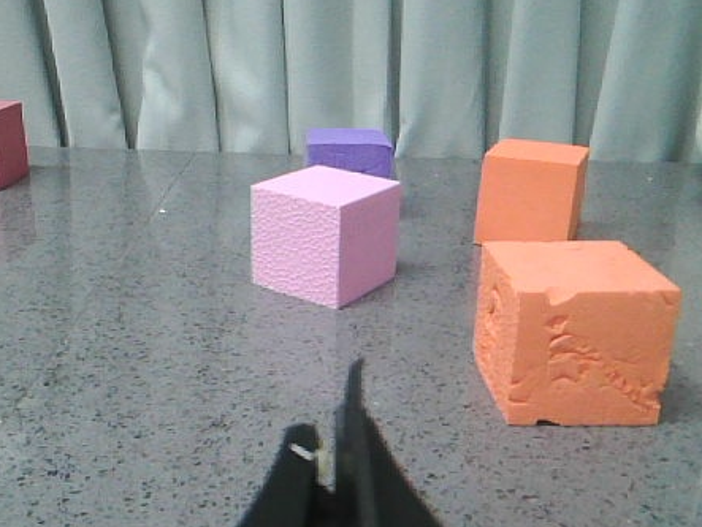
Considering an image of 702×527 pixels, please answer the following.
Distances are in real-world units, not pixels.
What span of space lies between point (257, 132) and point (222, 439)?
500 mm

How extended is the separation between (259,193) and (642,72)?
1.571 feet

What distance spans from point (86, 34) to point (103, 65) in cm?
3.2

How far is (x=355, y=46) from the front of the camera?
2.421 ft

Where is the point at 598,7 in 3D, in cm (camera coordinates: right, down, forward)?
(22.8, -23.7, 73.8)

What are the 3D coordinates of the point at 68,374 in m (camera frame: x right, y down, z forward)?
(-0.126, 0.050, 0.345)

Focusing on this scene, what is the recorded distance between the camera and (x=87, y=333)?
384 mm

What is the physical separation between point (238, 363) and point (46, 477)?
106 mm

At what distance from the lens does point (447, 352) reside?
38.2 cm

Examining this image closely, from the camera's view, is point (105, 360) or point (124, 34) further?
point (124, 34)

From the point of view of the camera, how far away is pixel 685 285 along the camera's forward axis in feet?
1.57

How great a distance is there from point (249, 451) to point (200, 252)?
0.22m

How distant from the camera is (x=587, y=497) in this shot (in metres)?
0.28

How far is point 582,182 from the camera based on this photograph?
0.52 m

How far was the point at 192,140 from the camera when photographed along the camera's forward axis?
760mm

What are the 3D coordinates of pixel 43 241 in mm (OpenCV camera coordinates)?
(-201, -14, 503)

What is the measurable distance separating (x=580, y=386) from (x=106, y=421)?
191 millimetres

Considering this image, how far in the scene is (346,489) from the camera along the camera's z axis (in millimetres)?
93

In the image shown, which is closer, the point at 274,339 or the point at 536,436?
the point at 536,436

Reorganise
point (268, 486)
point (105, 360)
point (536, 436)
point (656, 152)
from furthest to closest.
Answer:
point (656, 152) > point (105, 360) > point (536, 436) > point (268, 486)

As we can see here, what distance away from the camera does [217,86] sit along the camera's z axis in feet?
2.48

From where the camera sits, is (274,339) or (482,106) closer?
(274,339)

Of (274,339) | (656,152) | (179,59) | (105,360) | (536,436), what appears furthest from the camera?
(656,152)
